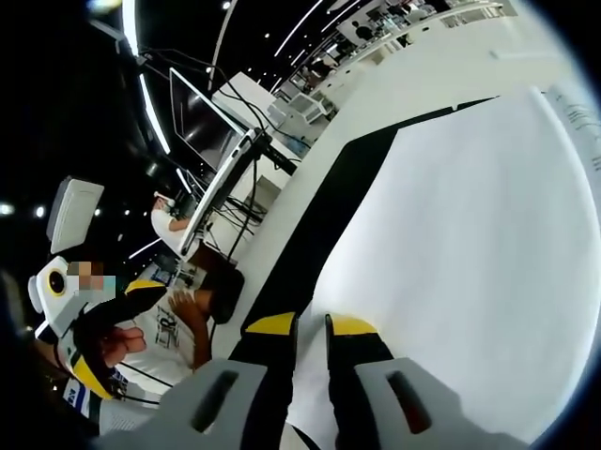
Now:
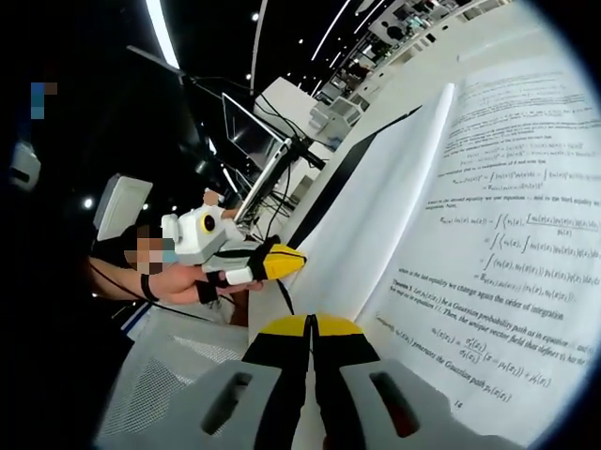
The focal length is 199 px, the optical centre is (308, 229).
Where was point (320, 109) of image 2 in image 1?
[278, 106]
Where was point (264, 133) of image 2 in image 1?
[219, 127]
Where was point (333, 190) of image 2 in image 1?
[335, 214]
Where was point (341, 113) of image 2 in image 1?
[300, 111]
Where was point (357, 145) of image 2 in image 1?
[356, 143]
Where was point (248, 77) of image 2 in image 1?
[208, 70]
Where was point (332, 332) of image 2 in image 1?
on the gripper
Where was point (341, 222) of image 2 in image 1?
[400, 308]
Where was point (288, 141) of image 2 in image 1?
[251, 132]
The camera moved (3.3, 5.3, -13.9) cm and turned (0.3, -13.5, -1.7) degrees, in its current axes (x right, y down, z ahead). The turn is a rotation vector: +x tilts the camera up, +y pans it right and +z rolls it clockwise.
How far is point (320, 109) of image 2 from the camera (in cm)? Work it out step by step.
Match in image 1: (278, 106)
Lens distortion: too large to triangulate
Depth ≈ 318.8 cm
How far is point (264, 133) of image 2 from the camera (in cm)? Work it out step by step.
Match in image 1: (219, 127)
Lens distortion: too large to triangulate
Depth ≈ 50.0 cm
